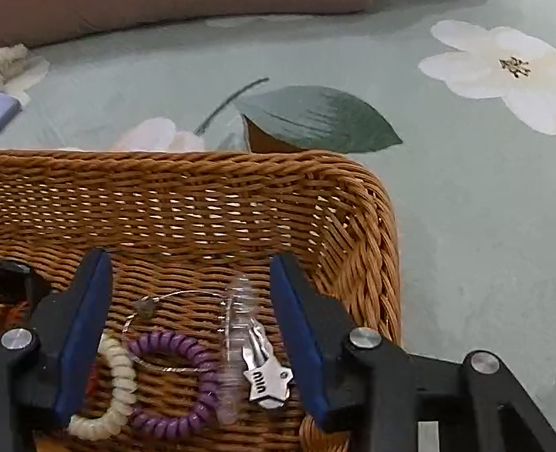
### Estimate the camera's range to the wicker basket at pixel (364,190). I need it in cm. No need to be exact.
19 cm

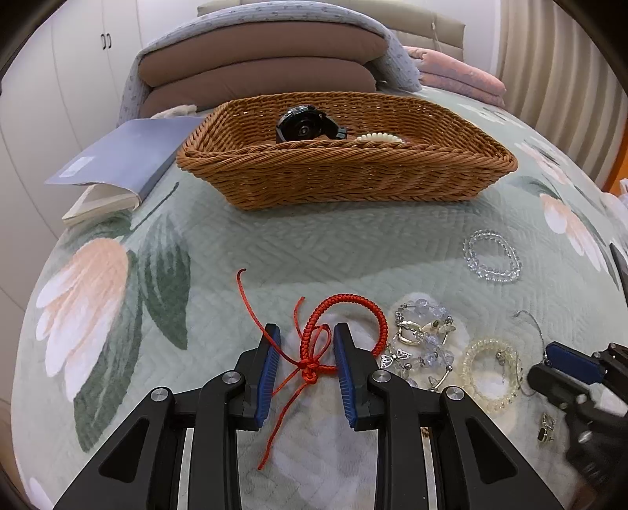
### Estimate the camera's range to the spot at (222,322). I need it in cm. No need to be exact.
13 cm

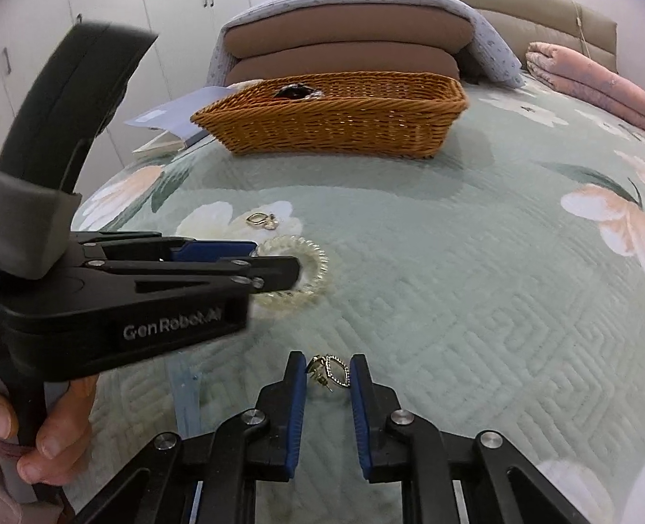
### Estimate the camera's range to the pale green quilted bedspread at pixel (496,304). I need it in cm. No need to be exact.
13 cm

